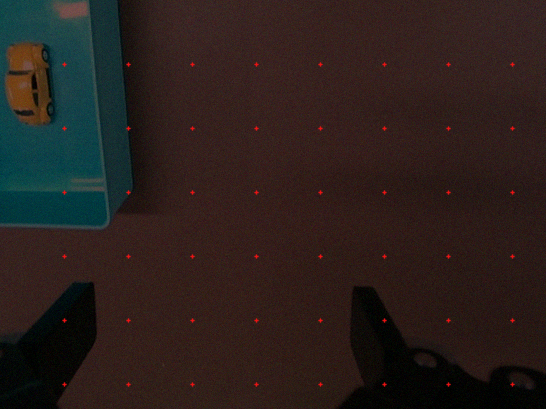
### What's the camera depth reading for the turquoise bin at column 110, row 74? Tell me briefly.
Roughly 50.8 cm.

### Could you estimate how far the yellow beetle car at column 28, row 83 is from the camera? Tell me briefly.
Depth: 53.8 cm.

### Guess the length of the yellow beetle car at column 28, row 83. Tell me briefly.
About 10.5 cm.

